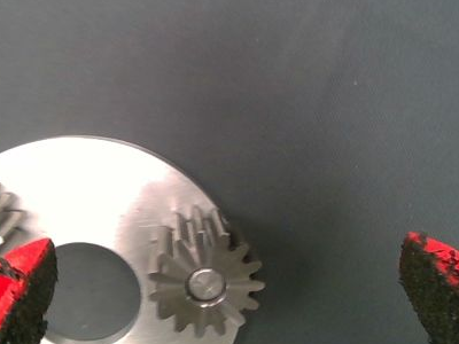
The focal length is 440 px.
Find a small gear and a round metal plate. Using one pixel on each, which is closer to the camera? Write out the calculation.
Small gear: at (201, 272), depth ≈ 15.4 cm
Round metal plate: at (101, 192), depth ≈ 17.6 cm
Compare the depths: 15.4 < 17.6
Closer to the camera: small gear
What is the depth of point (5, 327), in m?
0.072
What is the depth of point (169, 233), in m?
0.178
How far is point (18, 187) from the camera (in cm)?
17.3
